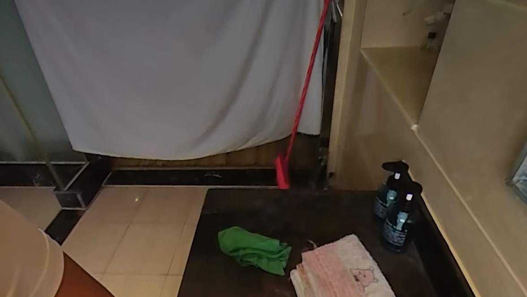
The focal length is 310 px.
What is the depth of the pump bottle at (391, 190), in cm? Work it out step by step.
Edge pixels: (396, 161), (383, 219)
Real size ≈ 13.4 cm
Size in the image = √((396 − 383)² + (219 − 161)²) = 59 px
Depth = focal length × real size ÷ size in the image = 310 × 13.4 ÷ 59 = 70.4 cm
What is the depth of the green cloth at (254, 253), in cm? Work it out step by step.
Edge pixels: (217, 237), (288, 260)
Real size ≈ 16.0 cm
Size in the image = √((288 − 217)² + (260 − 237)²) = 75 px
Depth = focal length × real size ÷ size in the image = 310 × 16.0 ÷ 75 = 66.1 cm
